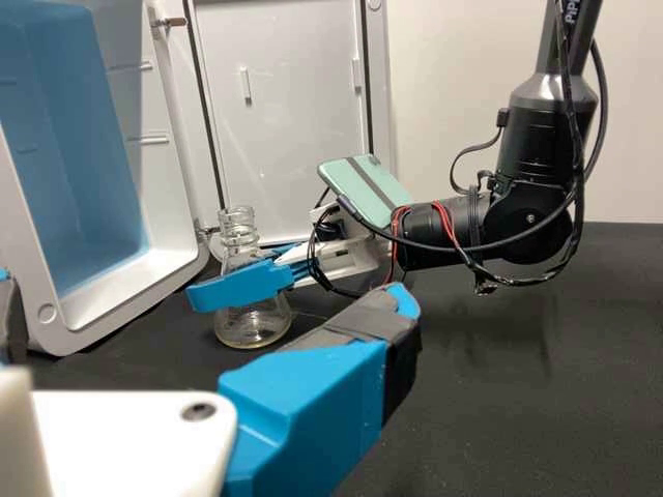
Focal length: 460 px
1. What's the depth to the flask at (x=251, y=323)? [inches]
Around 17.5 in
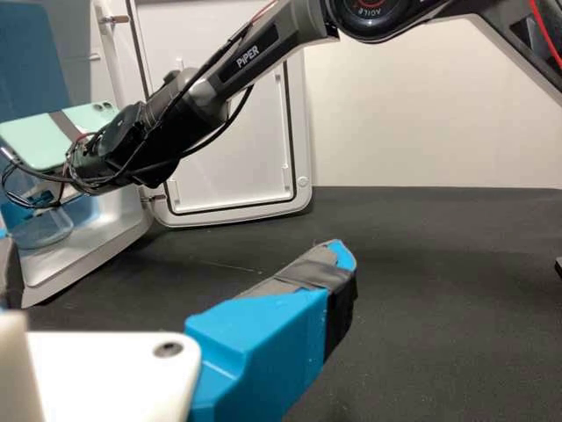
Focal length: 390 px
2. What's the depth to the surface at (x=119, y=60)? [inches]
Around 22.1 in
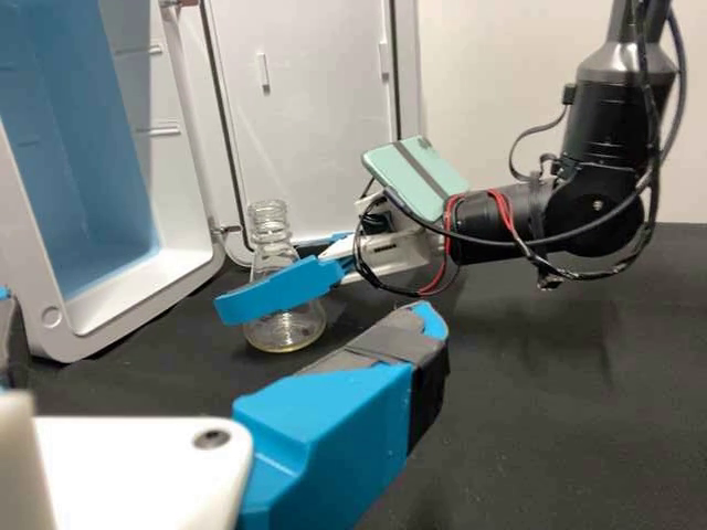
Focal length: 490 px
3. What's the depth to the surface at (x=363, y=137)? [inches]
Around 23.8 in
